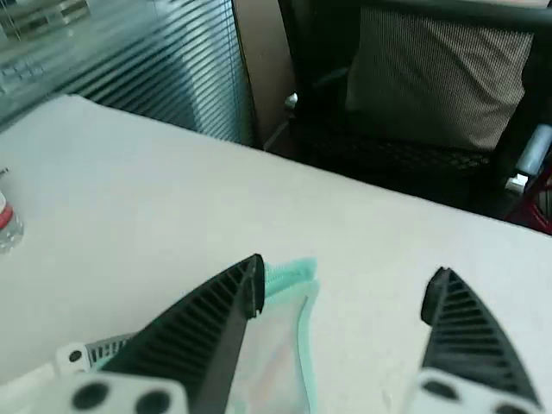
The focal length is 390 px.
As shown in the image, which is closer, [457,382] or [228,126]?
[457,382]

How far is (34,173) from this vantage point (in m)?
0.513

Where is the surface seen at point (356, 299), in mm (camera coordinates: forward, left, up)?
(407, -75, -97)

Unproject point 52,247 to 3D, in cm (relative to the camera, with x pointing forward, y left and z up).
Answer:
(44.2, 26.4, -4.6)

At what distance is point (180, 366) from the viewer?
0.280 feet

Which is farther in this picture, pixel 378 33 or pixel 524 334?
pixel 378 33

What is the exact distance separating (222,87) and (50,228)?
0.897 m

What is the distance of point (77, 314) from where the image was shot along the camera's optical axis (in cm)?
39.3

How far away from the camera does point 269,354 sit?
369mm

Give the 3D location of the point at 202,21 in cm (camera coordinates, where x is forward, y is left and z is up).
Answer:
(106.8, 22.7, 50.7)

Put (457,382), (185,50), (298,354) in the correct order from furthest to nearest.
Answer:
1. (185,50)
2. (298,354)
3. (457,382)

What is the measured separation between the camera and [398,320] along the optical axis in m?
0.393

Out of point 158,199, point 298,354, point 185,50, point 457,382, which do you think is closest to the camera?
point 457,382

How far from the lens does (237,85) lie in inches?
52.37

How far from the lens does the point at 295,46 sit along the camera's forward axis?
714 mm

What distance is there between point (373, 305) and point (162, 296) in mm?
219

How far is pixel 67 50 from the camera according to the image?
29.71 inches

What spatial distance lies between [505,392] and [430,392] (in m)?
0.015

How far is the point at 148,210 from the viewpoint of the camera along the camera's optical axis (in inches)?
18.85

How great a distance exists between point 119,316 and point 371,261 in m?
0.271

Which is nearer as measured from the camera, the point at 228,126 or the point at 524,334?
the point at 524,334

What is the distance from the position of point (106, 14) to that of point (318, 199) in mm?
647

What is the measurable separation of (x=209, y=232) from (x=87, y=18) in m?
0.594
